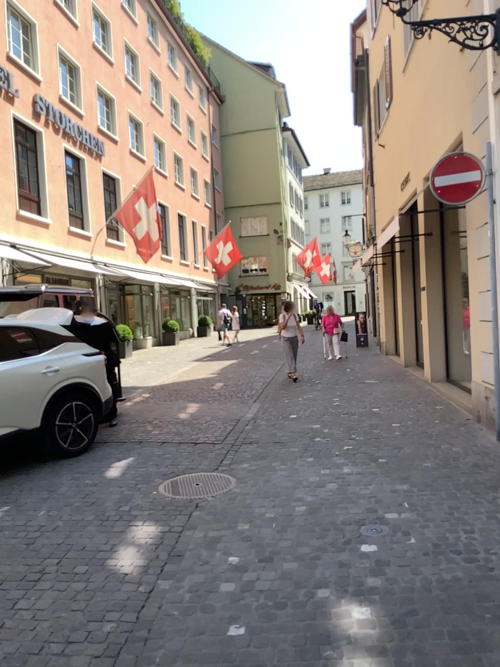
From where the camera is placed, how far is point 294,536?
12.3ft

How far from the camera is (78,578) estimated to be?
3309 mm

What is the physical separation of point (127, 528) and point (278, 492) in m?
1.29

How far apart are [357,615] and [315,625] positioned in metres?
0.22

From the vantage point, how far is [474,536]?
11.6ft

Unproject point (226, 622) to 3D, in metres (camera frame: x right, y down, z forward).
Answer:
(-0.12, 1.47, 2.77)

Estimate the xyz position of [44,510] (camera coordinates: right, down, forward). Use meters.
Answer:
(-1.68, 1.45, 4.47)

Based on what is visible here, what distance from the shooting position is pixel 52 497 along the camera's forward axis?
4758mm

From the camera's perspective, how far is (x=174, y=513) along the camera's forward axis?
169 inches

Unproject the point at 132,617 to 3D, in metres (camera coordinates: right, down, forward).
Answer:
(-0.62, 1.49, 2.88)

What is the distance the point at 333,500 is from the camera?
435 cm

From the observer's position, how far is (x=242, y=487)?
482 centimetres

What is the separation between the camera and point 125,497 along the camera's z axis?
4.67m

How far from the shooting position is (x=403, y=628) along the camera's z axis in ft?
8.55
